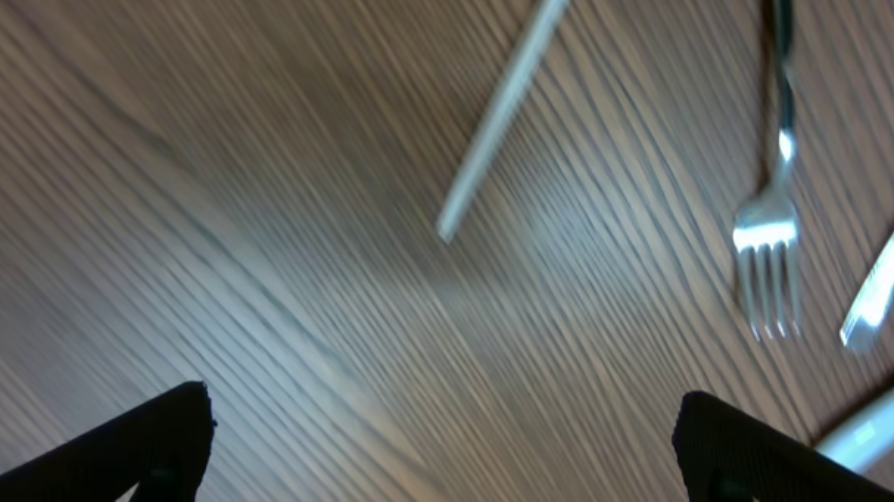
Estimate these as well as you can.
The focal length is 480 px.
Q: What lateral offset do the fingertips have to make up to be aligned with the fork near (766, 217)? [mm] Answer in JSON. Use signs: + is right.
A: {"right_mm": 131}
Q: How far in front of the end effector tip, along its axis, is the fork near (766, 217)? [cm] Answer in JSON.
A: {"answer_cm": 11}
